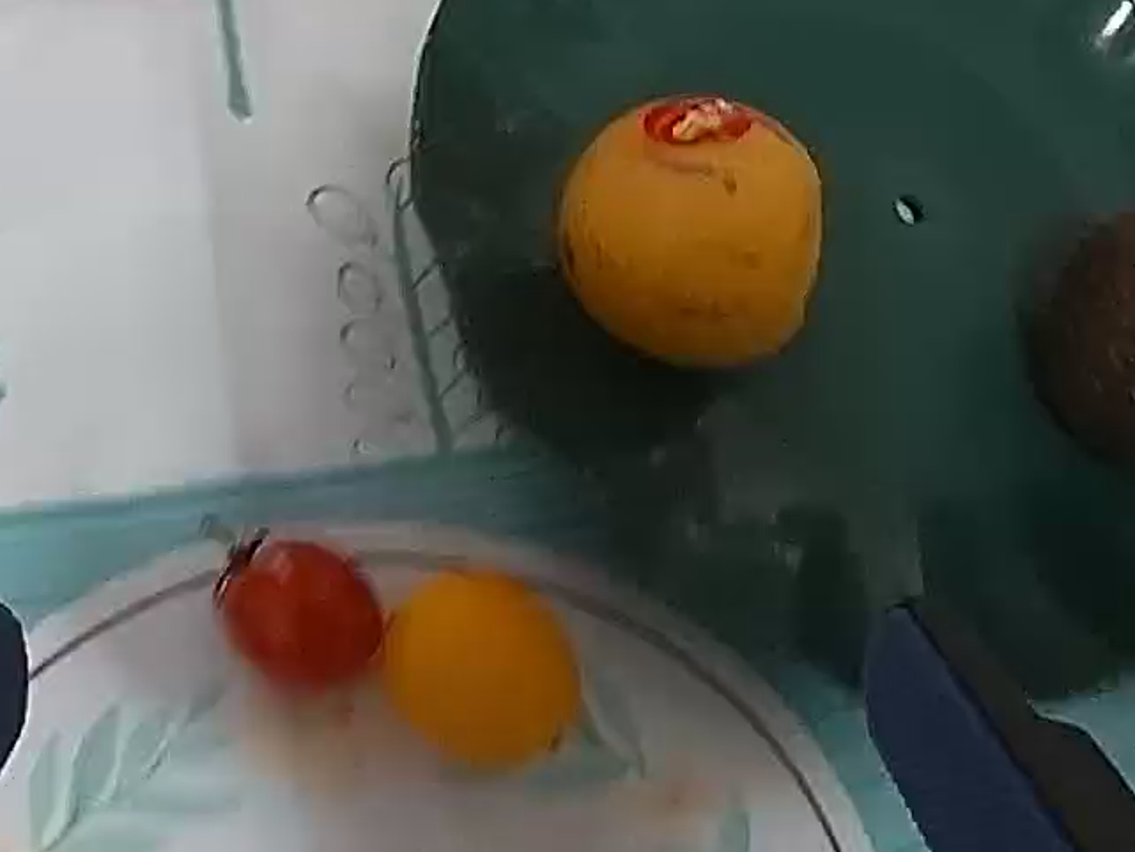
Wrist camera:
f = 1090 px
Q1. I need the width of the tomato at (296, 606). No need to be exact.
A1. approx. 3 cm

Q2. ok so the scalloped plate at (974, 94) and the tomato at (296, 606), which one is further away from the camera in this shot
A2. the scalloped plate

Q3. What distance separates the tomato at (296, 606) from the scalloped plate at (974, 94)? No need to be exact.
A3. approx. 23 cm

